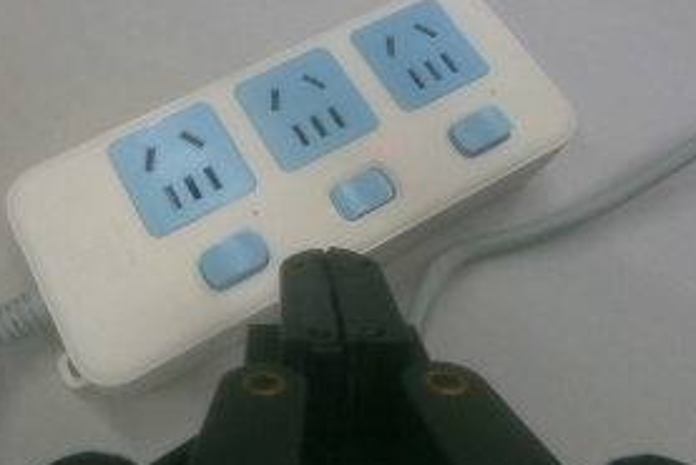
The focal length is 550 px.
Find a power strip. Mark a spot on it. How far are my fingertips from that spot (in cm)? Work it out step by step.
Where the fingertips would meet: pixel (318, 288), depth ≈ 11.2 cm
Power strip: pixel (285, 169), depth ≈ 16.0 cm
Forward = object depth − fingertip depth = 16.0 − 11.2 = 4.8 cm
Right of the fingertips ≈ -0.6 cm
Down from the fingertips ≈ -3.2 cm
Straight-line distance = √(forward² + right² + down²) = √(4.8² + (-0.6)² + (-3.2)²) = 5.8 cm
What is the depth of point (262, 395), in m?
0.068
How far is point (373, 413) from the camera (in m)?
0.079
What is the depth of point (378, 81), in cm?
17.0
